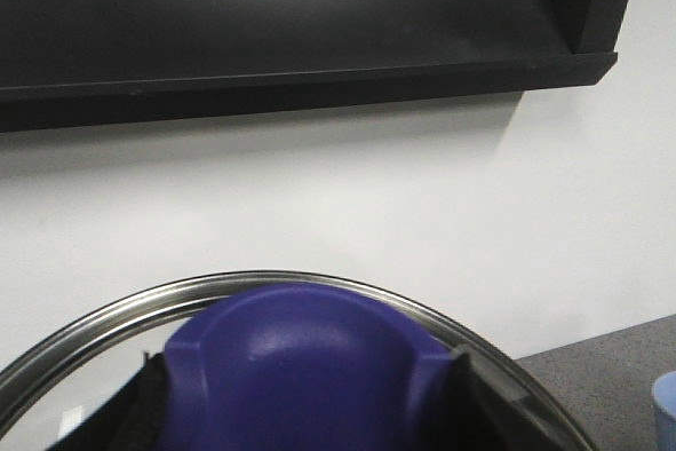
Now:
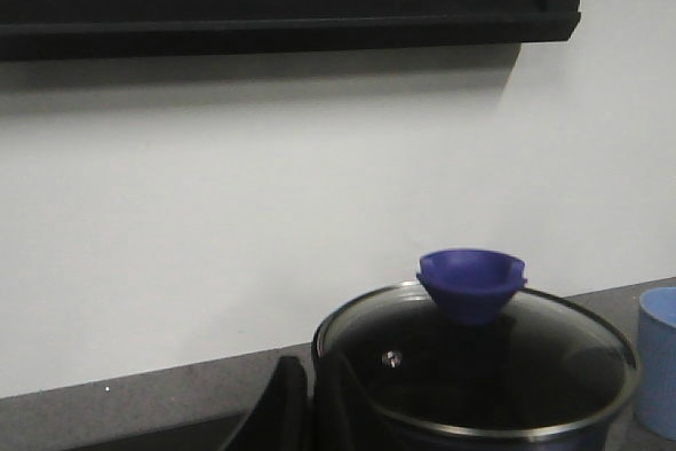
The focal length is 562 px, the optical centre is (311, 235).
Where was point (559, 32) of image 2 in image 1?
[590, 76]
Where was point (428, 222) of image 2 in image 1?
[408, 287]
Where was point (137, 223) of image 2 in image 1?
[33, 326]
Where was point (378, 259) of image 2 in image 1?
hidden
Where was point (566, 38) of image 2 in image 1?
[596, 82]
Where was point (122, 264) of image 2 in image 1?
hidden
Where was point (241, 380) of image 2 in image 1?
out of view
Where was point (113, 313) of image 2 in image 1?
hidden
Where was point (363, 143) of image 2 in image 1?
[334, 204]
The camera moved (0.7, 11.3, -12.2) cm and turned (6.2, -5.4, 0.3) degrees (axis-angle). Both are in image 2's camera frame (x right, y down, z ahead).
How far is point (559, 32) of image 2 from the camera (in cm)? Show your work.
In image 1: (590, 76)
Lens distortion: small
With the camera's turn undone = (590, 76) rotated by (-6.2, 5.4, -0.3) degrees = (651, 132)
Parallax in y = 132 - 32 = 100 px
Pixels from centre = 132 - 235 = -103 px
Depth = (focal length × move down - pixels from centre × move ahead) / parallax = (562 × 11.3 - (-103) × (-12.2)) / 100 = (6350.6 - 1256.6) / 100 = 5094 / 100 = 50.9 cm
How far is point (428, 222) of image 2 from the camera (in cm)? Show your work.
In image 1: (408, 287)
Lens distortion: small
With the camera's turn undone = (408, 287) rotated by (-6.2, 5.4, -0.3) degrees = (466, 350)
Parallax in y = 350 - 222 = 128 px
Pixels from centre = 350 - 235 = 115 px
Depth = (focal length × move down - pixels from centre × move ahead) / parallax = (562 × 11.3 - 115 × (-12.2)) / 128 = (6350.6 - (-1403)) / 128 = 7753.6 / 128 = 60.6 cm
